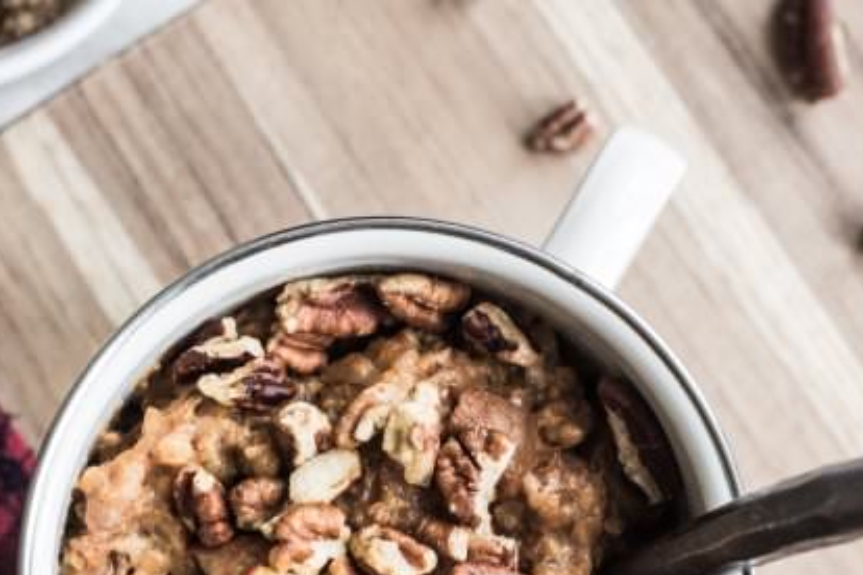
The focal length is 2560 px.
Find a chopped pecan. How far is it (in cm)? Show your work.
Location: (478, 455)
Edge pixels: (461, 519), (490, 392)
Size in the image = sqrt((490 - 461)**2 + (519 - 392)**2) = 130 px
True size ~ 1.7 cm
Depth = focal length * true size / size in the image = 2560 * 1.7 / 130 = 33.5 cm
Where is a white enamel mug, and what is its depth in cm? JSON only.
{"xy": [582, 317], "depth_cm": 33.7}
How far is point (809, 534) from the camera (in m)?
0.305
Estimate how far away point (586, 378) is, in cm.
34.8
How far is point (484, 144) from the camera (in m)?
0.409
